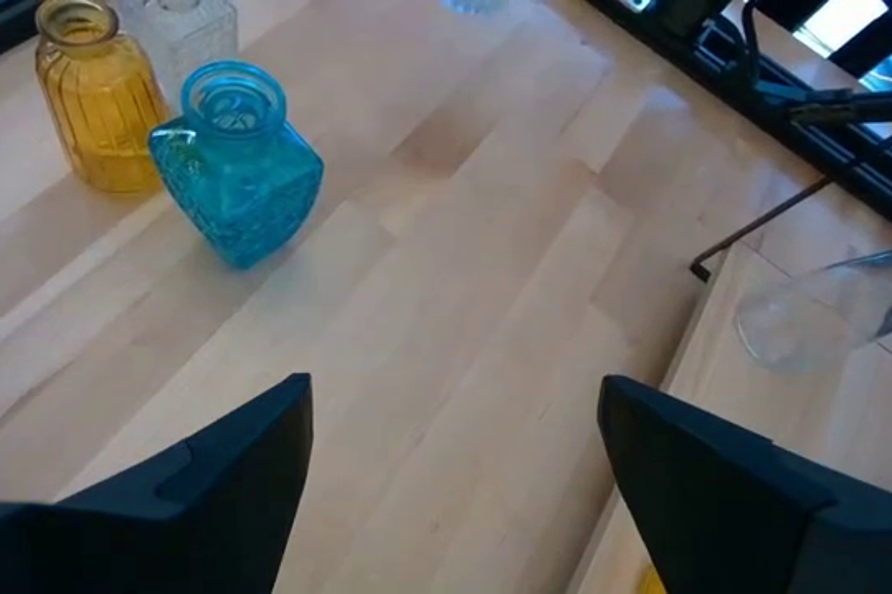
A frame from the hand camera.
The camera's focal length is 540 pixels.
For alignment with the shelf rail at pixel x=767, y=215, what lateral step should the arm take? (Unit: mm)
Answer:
250 right
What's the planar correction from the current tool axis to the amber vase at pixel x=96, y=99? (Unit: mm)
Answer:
174 left; 61 up
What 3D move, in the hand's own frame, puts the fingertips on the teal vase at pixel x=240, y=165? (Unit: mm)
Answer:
92 left; 29 up; 171 forward
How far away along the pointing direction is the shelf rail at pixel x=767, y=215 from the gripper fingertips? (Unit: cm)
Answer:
29
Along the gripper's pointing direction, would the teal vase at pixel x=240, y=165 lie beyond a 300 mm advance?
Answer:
Nope.
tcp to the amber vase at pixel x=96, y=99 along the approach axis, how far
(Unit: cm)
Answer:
20
